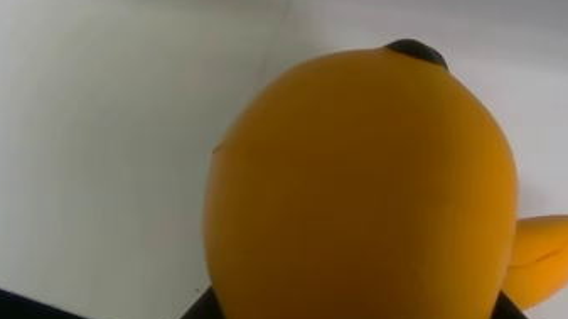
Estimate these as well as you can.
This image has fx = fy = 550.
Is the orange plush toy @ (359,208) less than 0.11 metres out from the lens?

yep

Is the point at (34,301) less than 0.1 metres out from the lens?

nope

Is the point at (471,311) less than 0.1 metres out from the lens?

yep

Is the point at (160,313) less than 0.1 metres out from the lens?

nope

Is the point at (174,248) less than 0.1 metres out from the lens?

nope

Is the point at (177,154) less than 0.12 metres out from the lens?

nope

